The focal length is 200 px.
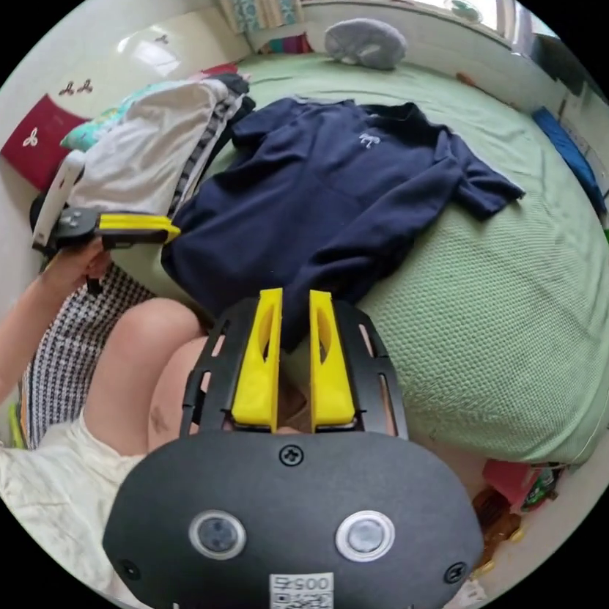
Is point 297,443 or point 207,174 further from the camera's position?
point 207,174

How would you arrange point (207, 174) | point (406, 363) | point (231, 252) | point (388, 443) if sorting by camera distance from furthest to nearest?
point (207, 174) > point (231, 252) > point (406, 363) > point (388, 443)

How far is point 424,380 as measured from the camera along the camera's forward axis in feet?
0.661

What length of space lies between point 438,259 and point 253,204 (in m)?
0.269

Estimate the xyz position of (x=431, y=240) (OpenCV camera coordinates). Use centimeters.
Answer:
(17.0, -8.4, 23.6)

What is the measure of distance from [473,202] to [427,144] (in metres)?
0.141

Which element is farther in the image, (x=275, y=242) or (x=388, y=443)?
(x=275, y=242)

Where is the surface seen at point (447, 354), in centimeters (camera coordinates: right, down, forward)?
(16.4, 5.8, 19.9)

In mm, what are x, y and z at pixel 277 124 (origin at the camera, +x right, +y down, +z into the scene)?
(-51, -350, 307)

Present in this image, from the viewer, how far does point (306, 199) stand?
262 mm

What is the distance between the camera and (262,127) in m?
0.300

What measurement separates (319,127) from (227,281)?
339 mm

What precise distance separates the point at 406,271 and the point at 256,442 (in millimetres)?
244

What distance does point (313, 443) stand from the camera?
48 millimetres

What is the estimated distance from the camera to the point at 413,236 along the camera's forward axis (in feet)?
0.758

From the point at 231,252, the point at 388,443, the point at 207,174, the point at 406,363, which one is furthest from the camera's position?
the point at 207,174

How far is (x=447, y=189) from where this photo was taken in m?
0.231

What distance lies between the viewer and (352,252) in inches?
9.07

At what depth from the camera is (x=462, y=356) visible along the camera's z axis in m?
0.194

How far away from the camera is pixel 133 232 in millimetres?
226

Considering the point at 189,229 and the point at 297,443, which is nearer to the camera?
the point at 297,443

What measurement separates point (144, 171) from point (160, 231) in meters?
0.128

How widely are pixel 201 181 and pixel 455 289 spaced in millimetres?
479
